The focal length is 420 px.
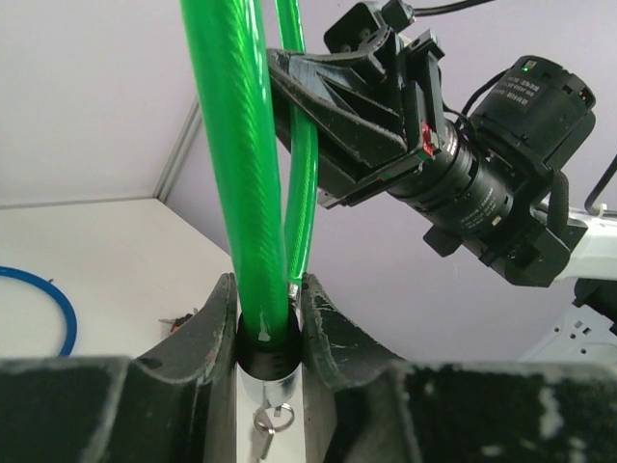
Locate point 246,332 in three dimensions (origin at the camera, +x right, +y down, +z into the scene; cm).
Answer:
(-1.4, 2.2, 9.1)

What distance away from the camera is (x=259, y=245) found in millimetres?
95

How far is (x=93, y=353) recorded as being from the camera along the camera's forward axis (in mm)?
491

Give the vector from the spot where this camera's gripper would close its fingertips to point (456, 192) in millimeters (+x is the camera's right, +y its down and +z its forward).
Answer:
(107, -43, 124)

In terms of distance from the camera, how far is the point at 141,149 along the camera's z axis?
86.2cm

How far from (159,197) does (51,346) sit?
1.924ft

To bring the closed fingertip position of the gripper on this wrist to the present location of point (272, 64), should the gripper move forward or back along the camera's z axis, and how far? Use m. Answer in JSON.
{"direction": "forward", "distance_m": 0.027}

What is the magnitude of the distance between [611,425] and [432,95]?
0.226 metres

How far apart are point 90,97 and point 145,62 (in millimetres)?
124

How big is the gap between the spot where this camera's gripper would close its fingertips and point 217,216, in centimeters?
84.8

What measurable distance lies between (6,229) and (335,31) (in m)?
0.579

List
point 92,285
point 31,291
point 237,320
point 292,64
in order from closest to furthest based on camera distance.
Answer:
point 237,320 → point 292,64 → point 31,291 → point 92,285

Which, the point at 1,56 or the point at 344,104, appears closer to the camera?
the point at 344,104

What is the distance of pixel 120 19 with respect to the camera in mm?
649

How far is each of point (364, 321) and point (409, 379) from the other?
0.868 metres

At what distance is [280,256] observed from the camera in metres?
0.100

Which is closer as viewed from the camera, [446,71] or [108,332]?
[108,332]

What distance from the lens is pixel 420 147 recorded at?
20.6cm

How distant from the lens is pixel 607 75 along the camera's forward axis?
0.684m

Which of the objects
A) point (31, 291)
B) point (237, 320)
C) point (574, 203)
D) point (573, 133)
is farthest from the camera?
point (574, 203)

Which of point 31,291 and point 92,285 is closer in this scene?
point 31,291

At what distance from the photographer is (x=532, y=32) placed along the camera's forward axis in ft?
2.323

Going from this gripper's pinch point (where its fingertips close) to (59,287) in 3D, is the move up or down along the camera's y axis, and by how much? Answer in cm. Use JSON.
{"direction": "down", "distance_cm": 6.1}

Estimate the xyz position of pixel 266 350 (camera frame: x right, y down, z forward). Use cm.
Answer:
(-0.8, 2.3, 8.1)

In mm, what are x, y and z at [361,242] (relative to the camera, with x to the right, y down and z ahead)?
(105, 23, 858)

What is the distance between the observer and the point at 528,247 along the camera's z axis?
0.298m

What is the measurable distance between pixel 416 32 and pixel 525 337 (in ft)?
1.930
